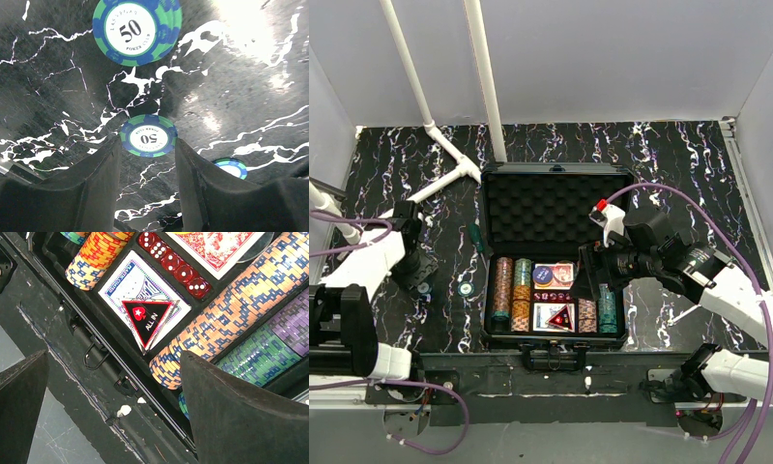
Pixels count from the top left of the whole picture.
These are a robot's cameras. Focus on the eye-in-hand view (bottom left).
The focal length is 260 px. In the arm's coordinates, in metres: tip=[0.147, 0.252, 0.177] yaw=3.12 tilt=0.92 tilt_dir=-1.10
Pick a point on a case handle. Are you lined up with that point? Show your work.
Case handle: pixel (92, 355)
Going straight down, the gripper lands at: (180, 330)
Error right in the image ≈ -0.120 m
Error up in the image ≈ -0.043 m
Image right, in the arm's axes = (cos(yaw), sin(yaw)) = (cos(3.12), sin(3.12)) = (-1.000, 0.022)
Image up, in the arm's axes = (-sin(yaw), cos(yaw)) = (-0.022, -1.000)
Move = error right · image right + error up · image up = -0.120 · (-1.000, 0.022) + (-0.043) · (-0.022, -1.000) = (0.121, 0.040) m
New position = tip + move = (0.147, 0.252) + (0.121, 0.040) = (0.268, 0.292) m
Length of the move = √(0.121² + 0.040²) = 0.127 m
Lined up (within 0.02 m)? 0.127 ≥ 0.02, so no
